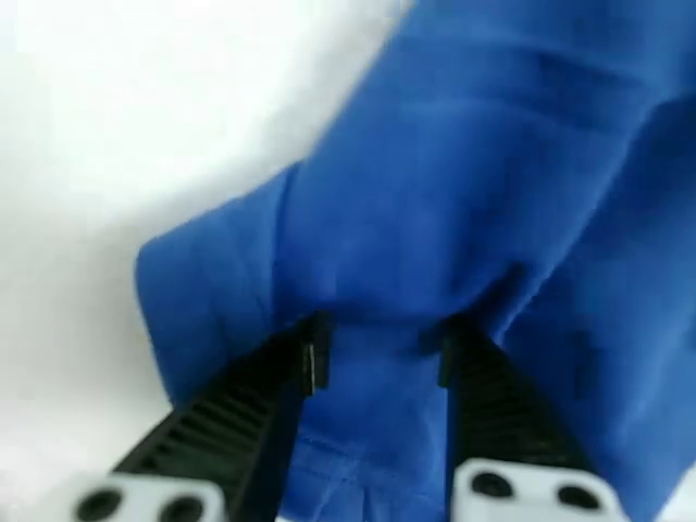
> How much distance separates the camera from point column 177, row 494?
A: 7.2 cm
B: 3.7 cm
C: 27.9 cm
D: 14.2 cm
A
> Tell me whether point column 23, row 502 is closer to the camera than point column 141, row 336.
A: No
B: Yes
A
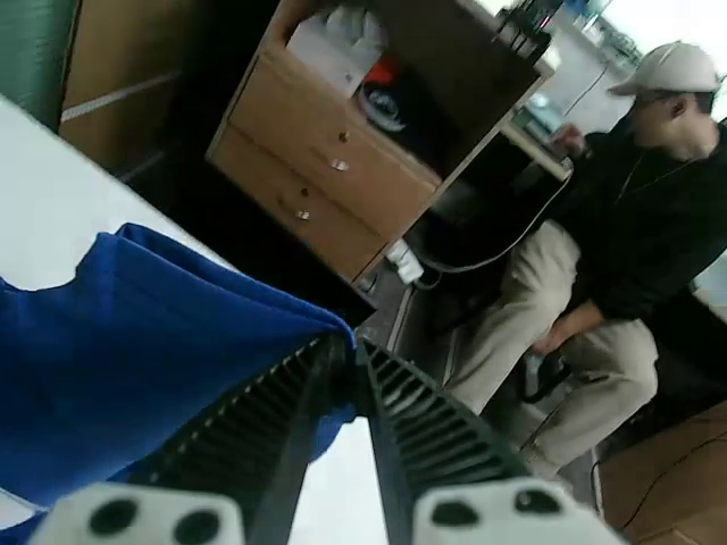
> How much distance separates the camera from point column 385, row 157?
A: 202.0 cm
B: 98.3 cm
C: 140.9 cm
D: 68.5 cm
C
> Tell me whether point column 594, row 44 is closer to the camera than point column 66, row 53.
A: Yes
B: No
B
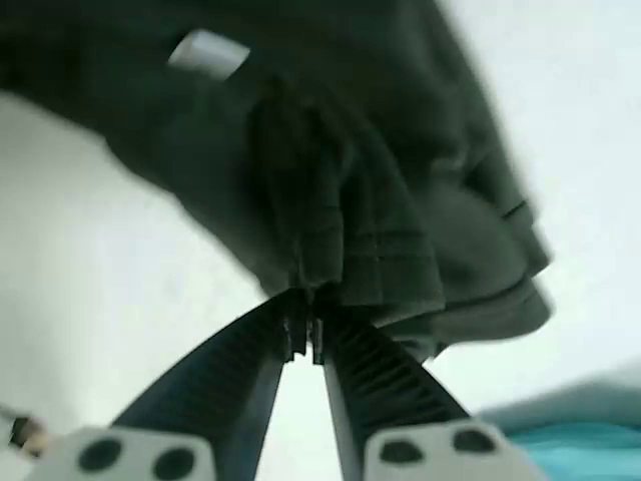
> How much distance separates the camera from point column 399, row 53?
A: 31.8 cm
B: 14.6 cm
B
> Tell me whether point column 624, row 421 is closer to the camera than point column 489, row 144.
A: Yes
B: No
B
